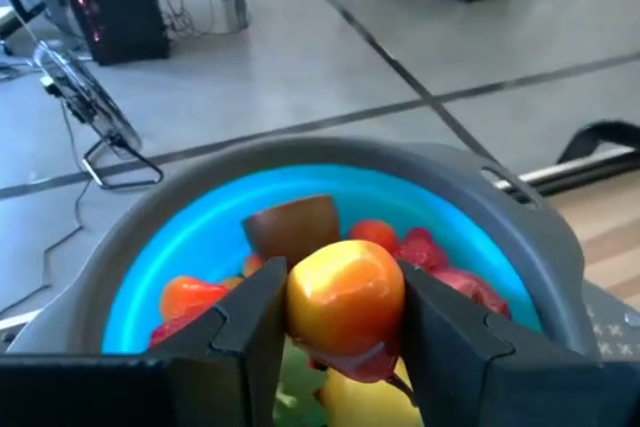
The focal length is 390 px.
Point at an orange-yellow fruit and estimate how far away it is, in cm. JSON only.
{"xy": [347, 291], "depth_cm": 8.3}
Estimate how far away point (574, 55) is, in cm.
259.0
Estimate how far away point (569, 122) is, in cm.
207.3
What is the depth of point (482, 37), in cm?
279.0
